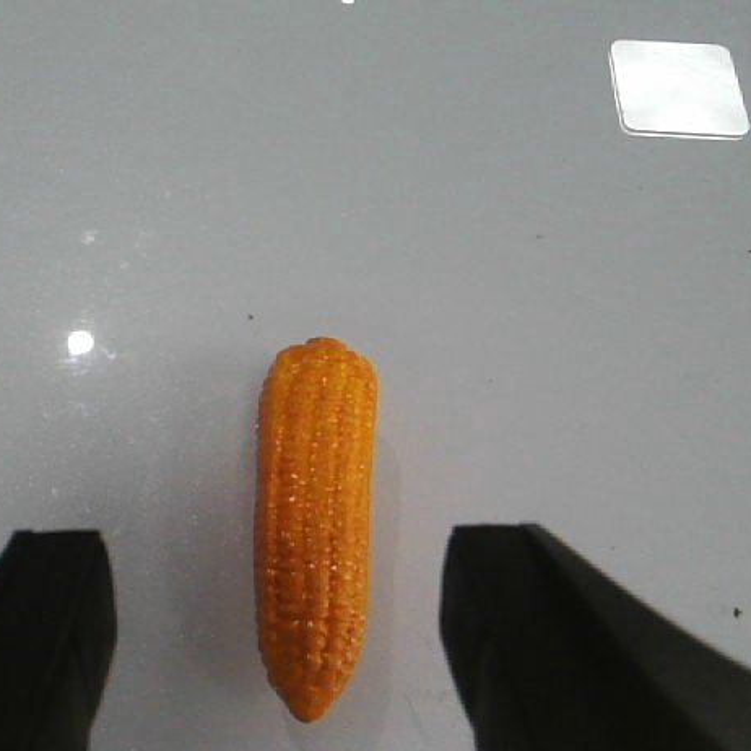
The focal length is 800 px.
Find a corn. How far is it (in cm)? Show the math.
Pixel: (319, 394)
Edges: (304, 720), (320, 339)
Size in the image = √((320 − 304)² + (720 − 339)²) = 381 px
Real size ≈ 13.5 cm
Depth = focal length × real size ÷ size in the image = 800 × 13.5 ÷ 381 = 28.3 cm
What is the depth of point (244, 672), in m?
0.29
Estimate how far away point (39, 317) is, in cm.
36.0
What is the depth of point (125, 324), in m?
0.36
